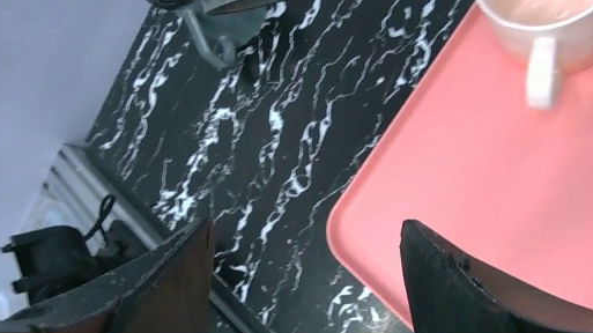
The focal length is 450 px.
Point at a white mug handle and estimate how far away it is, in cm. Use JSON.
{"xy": [542, 78], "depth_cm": 26.8}
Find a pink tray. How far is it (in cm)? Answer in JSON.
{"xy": [560, 197], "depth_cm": 31.9}
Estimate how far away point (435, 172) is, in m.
0.371
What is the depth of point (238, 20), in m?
0.498
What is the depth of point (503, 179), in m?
0.341
